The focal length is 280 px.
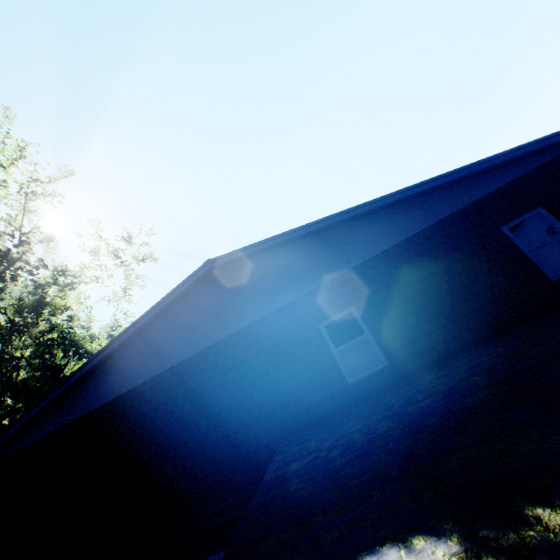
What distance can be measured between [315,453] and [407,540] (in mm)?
2874

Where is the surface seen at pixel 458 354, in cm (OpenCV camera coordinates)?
(396, 166, 620)

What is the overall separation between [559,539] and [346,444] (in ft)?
10.5

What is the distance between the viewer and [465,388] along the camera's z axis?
4406 millimetres

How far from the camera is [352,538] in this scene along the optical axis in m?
2.57

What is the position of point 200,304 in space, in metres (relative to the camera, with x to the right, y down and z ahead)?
(-2.42, 0.76, 8.57)

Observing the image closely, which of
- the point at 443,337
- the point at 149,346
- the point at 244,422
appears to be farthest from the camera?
the point at 149,346

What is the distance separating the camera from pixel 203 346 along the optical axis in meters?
8.08

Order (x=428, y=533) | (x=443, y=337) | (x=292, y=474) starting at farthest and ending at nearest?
(x=443, y=337) > (x=292, y=474) > (x=428, y=533)

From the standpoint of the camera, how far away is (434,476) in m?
2.81

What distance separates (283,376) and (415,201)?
19.3 feet

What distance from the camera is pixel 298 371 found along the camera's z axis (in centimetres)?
708

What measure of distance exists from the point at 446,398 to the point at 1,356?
1902 inches

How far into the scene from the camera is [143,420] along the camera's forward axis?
25.8 ft

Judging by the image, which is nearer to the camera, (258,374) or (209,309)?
(258,374)

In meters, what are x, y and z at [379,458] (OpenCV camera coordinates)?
(1.30, 2.35, 3.67)

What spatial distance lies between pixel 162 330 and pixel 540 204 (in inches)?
419

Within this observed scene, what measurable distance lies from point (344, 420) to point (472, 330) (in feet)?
11.5

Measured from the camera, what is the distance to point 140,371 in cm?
841

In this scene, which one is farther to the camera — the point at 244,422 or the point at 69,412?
the point at 69,412

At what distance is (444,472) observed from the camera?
2.80m

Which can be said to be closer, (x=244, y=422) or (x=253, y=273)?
(x=244, y=422)

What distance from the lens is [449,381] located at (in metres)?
4.99
